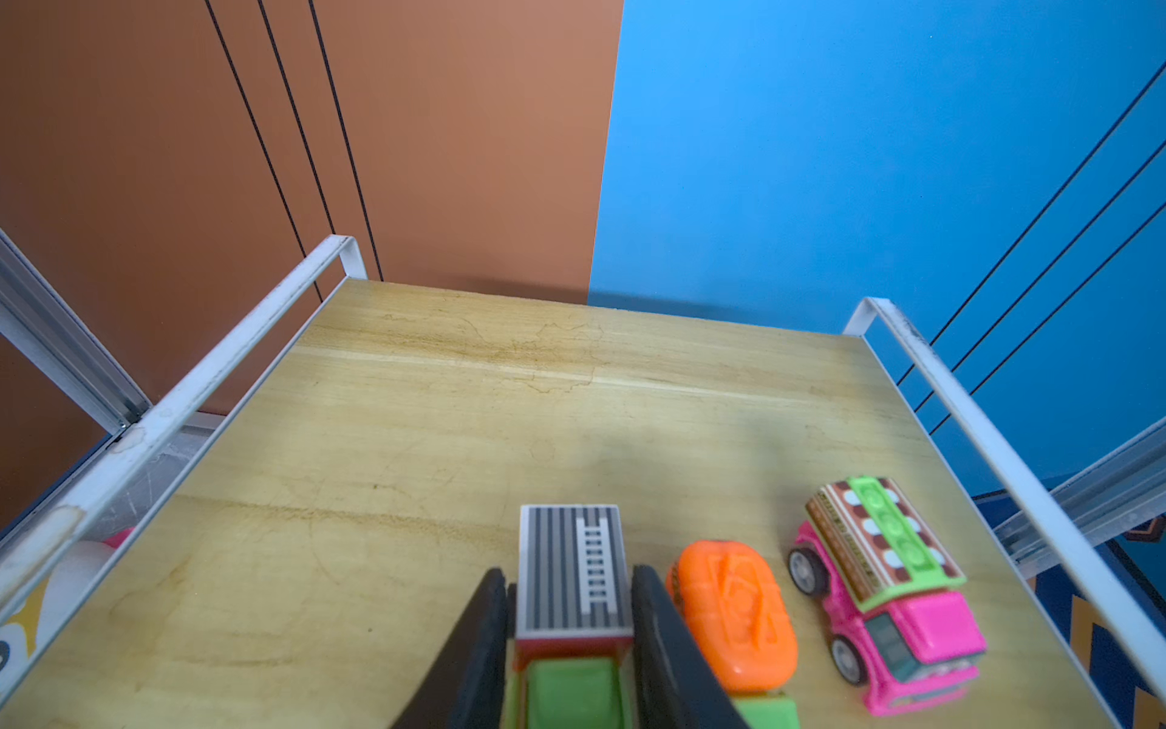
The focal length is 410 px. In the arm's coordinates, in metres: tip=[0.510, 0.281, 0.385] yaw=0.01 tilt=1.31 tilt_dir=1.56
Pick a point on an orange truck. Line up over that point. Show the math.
Orange truck: pixel (734, 619)
Where the gripper would land: (572, 589)
Offset right in the picture ≈ 0.036 m
Offset up in the picture ≈ -0.006 m
Picture right, in the arm's axes = (cos(yaw), sin(yaw)) = (cos(0.01), sin(0.01)) = (1.000, 0.010)
Picture up, in the arm's axes = (-sin(yaw), cos(yaw)) = (-0.010, 1.000)
Move = offset right × picture right + offset up × picture up = 0.036 × (1.000, 0.010) + (-0.006) × (-0.010, 1.000) = (0.036, -0.006) m
New position = tip + move = (0.510, 0.281) + (0.036, -0.006) = (0.546, 0.275) m
Length of the move = √(0.036² + (-0.006)²) = 0.036 m
Lined up before the move (within 0.02 m)? 0.036 ≥ 0.02, so no
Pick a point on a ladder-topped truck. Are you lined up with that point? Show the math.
Ladder-topped truck: pixel (572, 542)
Where the gripper would land: (572, 589)
Offset right in the picture ≈ 0.000 m
Offset up in the picture ≈ 0.008 m
Picture right, in the arm's axes = (cos(yaw), sin(yaw)) = (cos(0.01), sin(0.01)) = (1.000, 0.010)
Picture up, in the arm's axes = (-sin(yaw), cos(yaw)) = (-0.010, 1.000)
Move = offset right × picture right + offset up × picture up = 0.000 × (1.000, 0.010) + 0.008 × (-0.010, 1.000) = (0.000, 0.008) m
New position = tip + move = (0.510, 0.281) + (0.000, 0.008) = (0.510, 0.289) m
Length of the move = √(0.000² + 0.008²) = 0.008 m
Lined up (within 0.02 m)? 0.008 < 0.02, so yes
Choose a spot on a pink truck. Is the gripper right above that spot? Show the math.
Pink truck: pixel (889, 593)
Where the gripper would land: (572, 589)
Offset right in the picture ≈ 0.082 m
Offset up in the picture ≈ 0.003 m
Picture right, in the arm's axes = (cos(yaw), sin(yaw)) = (cos(0.01), sin(0.01)) = (1.000, 0.010)
Picture up, in the arm's axes = (-sin(yaw), cos(yaw)) = (-0.010, 1.000)
Move = offset right × picture right + offset up × picture up = 0.082 × (1.000, 0.010) + 0.003 × (-0.010, 1.000) = (0.082, 0.004) m
New position = tip + move = (0.510, 0.281) + (0.082, 0.004) = (0.592, 0.285) m
Length of the move = √(0.082² + 0.004²) = 0.082 m
Lined up (within 0.02 m)? 0.082 ≥ 0.02, so no
